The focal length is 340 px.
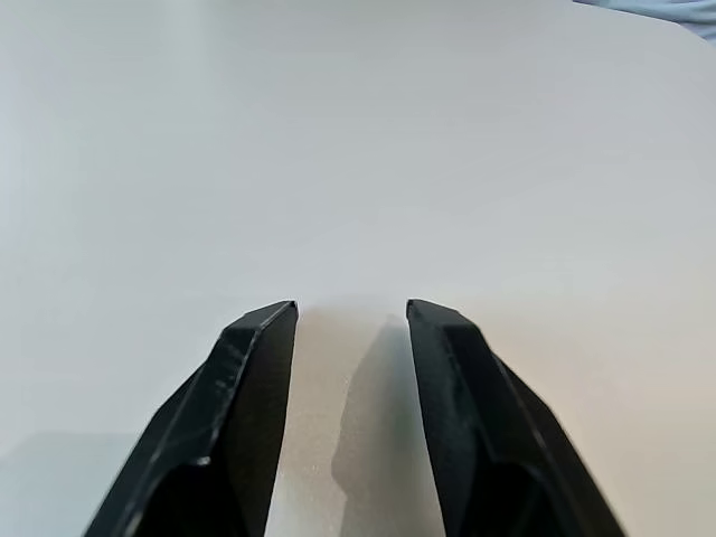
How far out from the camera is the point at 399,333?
0.108 meters

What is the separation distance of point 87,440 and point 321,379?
0.200ft

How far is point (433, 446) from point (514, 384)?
2.3cm

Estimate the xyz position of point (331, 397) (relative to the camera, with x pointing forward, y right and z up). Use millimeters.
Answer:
(95, -7, -31)

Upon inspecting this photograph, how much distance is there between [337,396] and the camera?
9.5 centimetres

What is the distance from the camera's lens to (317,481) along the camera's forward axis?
8.4cm

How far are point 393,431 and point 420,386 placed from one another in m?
0.016

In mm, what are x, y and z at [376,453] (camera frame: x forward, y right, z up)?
(89, 5, -43)

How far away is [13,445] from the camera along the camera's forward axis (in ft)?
0.275

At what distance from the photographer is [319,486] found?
8.3 centimetres

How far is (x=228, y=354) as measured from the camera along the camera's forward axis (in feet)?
0.213

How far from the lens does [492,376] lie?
62 millimetres

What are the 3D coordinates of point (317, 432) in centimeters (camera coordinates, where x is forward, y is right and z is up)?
(9.0, -1.1, -3.8)

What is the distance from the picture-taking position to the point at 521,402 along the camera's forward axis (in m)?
0.061

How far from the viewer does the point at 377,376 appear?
0.100 m
